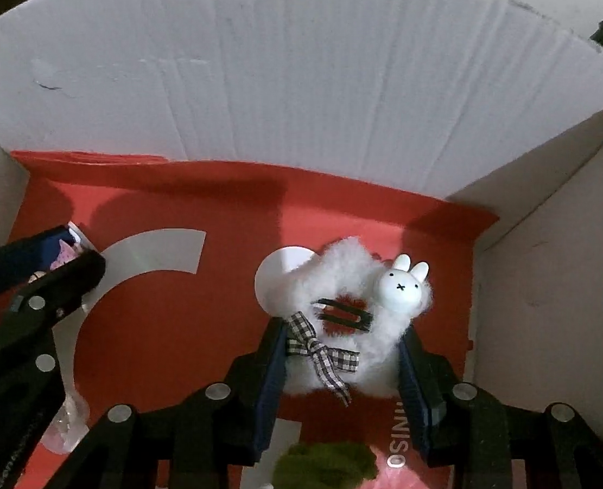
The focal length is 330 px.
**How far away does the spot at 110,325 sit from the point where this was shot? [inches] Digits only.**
5.2

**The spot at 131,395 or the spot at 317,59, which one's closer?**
spot at 317,59

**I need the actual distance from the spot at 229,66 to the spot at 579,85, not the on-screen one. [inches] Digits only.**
3.7

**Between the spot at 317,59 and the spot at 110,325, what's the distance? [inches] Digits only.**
5.3

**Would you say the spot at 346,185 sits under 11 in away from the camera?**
Yep

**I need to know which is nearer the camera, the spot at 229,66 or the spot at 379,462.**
spot at 229,66

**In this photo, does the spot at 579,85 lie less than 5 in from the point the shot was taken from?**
Yep

